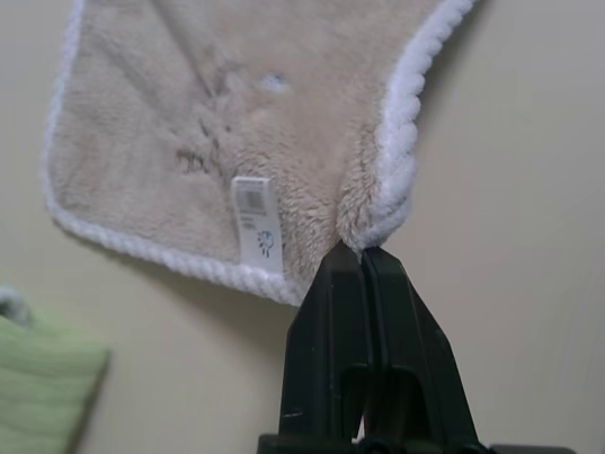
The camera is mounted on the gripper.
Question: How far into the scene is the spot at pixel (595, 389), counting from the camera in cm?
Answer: 17.2 cm.

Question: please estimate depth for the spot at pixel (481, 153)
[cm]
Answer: 19.2 cm.

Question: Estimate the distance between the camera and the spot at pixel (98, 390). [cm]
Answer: 22.5 cm.

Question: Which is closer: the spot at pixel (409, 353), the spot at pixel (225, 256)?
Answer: The spot at pixel (409, 353).

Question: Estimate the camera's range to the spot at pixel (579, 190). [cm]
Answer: 18.0 cm.

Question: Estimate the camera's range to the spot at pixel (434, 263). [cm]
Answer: 19.3 cm.

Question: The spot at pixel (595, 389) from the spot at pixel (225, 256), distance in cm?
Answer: 16.1 cm.

